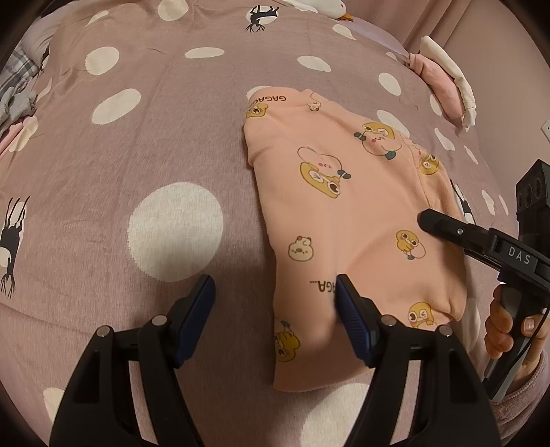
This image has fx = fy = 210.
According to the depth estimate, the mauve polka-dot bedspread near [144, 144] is 148 millimetres from the camera.
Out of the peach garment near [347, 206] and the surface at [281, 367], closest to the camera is the surface at [281, 367].
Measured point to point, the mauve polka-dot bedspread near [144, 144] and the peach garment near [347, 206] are 171 millimetres apart.
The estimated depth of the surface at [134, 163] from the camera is 139 millimetres.
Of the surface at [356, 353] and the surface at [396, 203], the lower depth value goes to the surface at [356, 353].
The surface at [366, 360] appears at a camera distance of 63 millimetres.
